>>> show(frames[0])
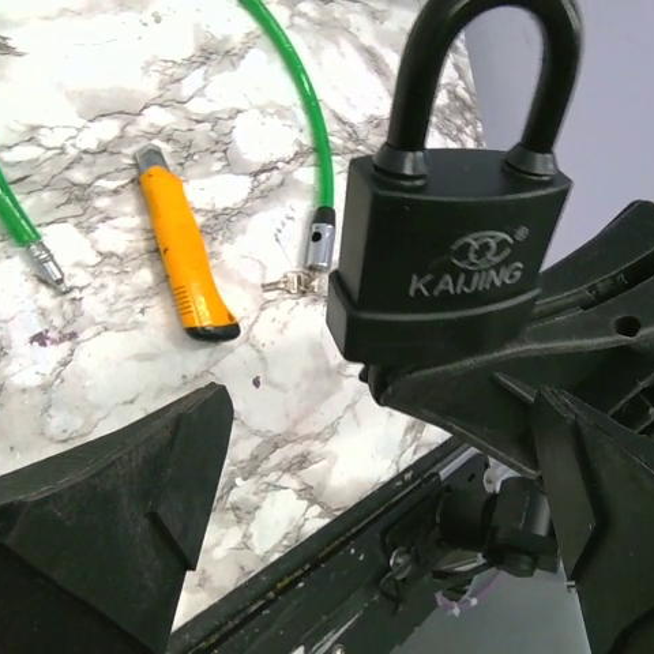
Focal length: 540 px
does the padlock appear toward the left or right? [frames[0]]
right
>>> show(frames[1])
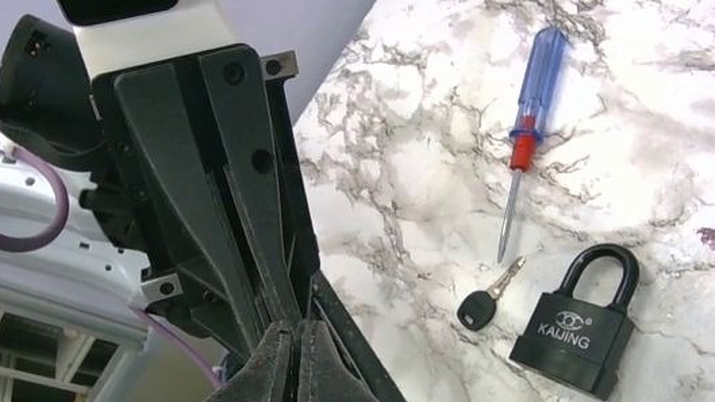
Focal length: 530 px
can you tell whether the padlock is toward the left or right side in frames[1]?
right
